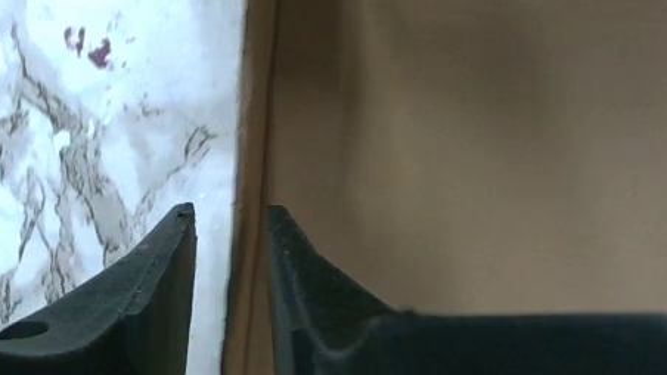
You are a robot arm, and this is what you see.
From the end effector fingertips to the box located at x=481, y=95 it is 8.4cm.
